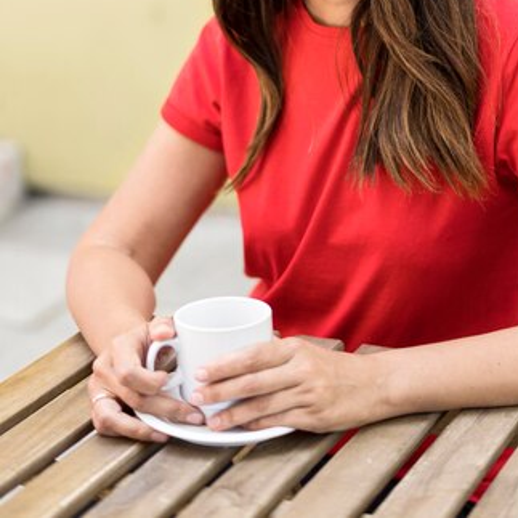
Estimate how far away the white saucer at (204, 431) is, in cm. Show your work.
Edges: (138, 418), (291, 433)
Actual span ≈ 10.3 cm
Span in the image = √((291 - 138)² + (433 - 418)²) = 154 px
Focal length ≈ 2200 px
Distance from the camera = focal length · actual span / span in the image = 2200 · 10.3 / 154 = 147.1 cm
